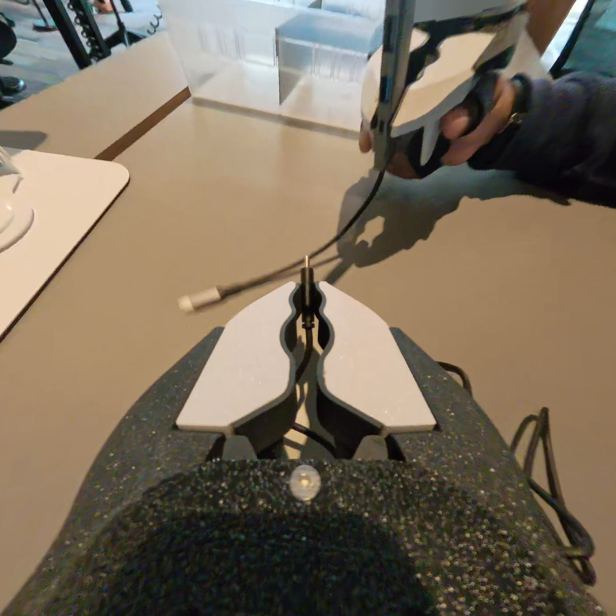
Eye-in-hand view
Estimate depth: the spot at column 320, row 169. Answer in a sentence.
The depth is 29.6 centimeters.
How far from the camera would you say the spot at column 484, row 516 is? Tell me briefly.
4.5 centimeters.
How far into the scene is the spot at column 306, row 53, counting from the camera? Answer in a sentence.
Its depth is about 28.9 centimeters.
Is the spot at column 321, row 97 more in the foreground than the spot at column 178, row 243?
no
